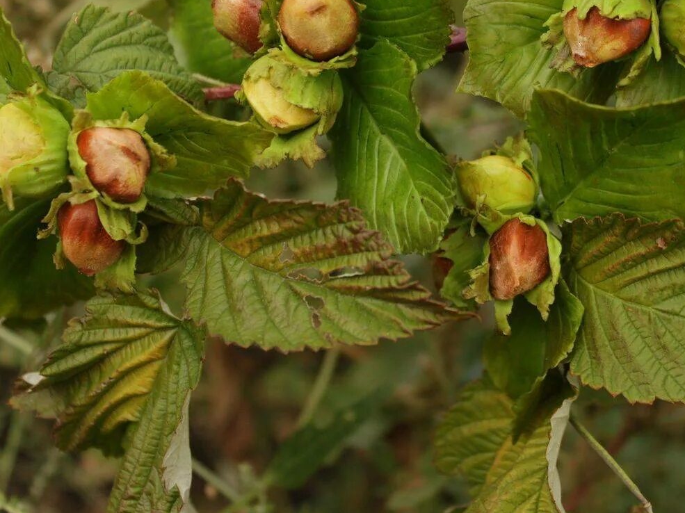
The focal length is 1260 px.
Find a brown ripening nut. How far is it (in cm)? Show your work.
Position in the image: (602, 37)
Opposite edges: (566, 37), (648, 36)
Span in pixels = sqrt((648 - 566)^2 + (37 - 36)^2) = 82 px
Real span ≈ 1.8 cm
Depth = focal length * real span / span in pixels = 1260 * 1.8 / 82 = 27.7 cm
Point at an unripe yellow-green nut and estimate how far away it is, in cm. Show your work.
Position in the image: (26, 147)
Opposite edges: (5, 103), (47, 193)
Span in pixels = sqrt((47 - 5)^2 + (193 - 103)^2) = 99 px
Real span ≈ 2.1 cm
Depth = focal length * real span / span in pixels = 1260 * 2.1 / 99 = 26.7 cm
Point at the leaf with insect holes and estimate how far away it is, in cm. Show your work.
Position in the image: (297, 277)
Opposite edges: (187, 249), (460, 316)
Span in pixels = sqrt((460 - 187)^2 + (316 - 249)^2) = 281 px
Real span ≈ 6.4 cm
Depth = focal length * real span / span in pixels = 1260 * 6.4 / 281 = 28.7 cm
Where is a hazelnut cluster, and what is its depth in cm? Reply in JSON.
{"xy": [652, 20], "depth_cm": 27.3}
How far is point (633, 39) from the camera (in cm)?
27.1
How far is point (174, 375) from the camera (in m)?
0.294
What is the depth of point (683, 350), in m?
0.278
